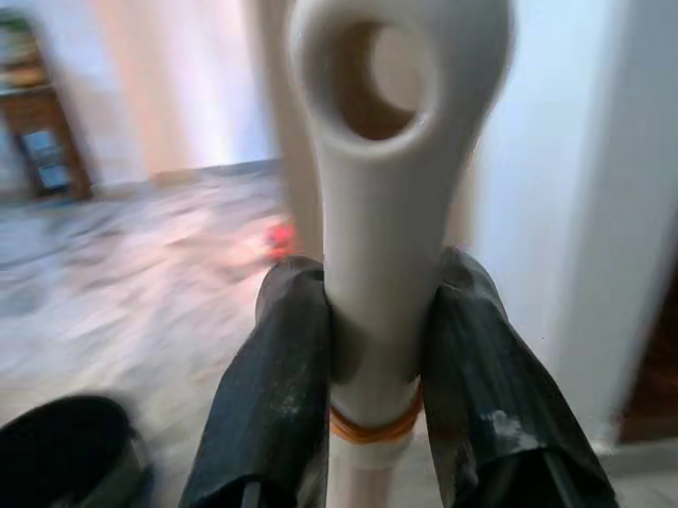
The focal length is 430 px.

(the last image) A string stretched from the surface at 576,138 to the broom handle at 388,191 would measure 65.8 cm.
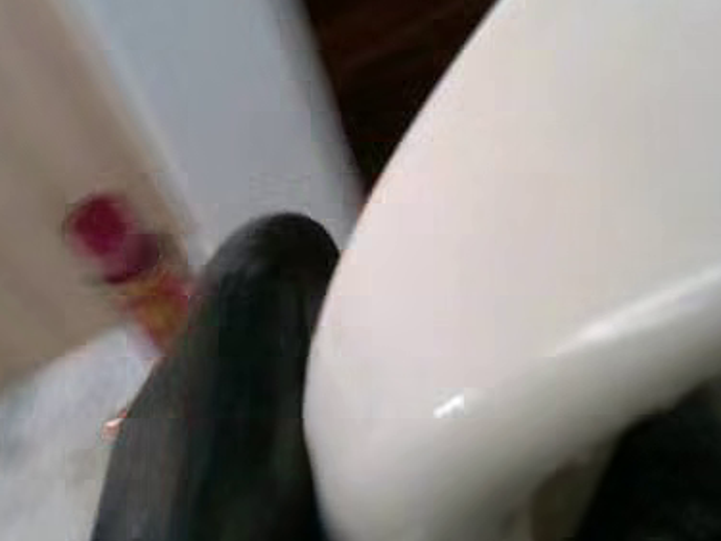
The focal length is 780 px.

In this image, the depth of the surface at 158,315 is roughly 99.7 cm.
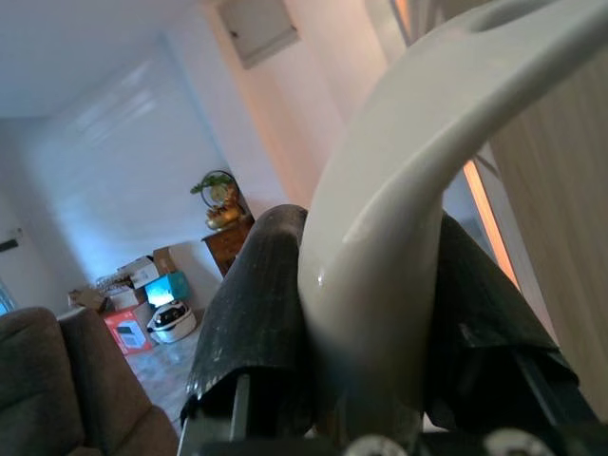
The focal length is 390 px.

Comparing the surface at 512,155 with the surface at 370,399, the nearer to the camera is the surface at 370,399.
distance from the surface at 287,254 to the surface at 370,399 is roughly 2.7 cm
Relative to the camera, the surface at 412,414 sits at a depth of 6.6 cm.
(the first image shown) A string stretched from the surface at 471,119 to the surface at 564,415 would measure 4.4 cm.
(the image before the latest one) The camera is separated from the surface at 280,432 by 6.4 cm.
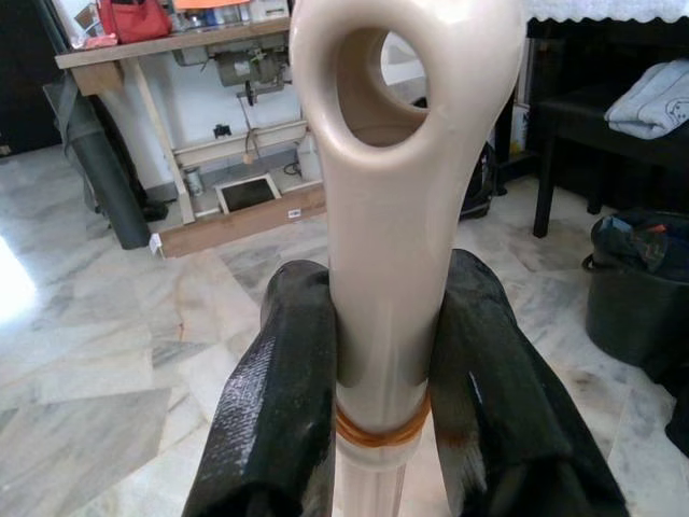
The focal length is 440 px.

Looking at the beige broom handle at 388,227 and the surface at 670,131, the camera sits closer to the beige broom handle at 388,227.
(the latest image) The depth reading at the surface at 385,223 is 6.6 cm.
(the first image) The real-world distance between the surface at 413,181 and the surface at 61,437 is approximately 103.6 cm.
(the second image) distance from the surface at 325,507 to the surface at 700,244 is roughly 3.5 cm
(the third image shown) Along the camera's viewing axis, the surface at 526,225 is 68.0 cm out.
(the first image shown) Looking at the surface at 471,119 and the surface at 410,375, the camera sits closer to the surface at 471,119.
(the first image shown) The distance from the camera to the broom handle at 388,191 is 6.2 cm.
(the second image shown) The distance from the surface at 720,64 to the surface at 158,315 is 98.3 cm.
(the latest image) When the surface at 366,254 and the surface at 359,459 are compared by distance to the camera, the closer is the surface at 366,254.
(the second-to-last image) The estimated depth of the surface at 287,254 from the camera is 6.6 cm.
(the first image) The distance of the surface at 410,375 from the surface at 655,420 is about 96.3 cm.
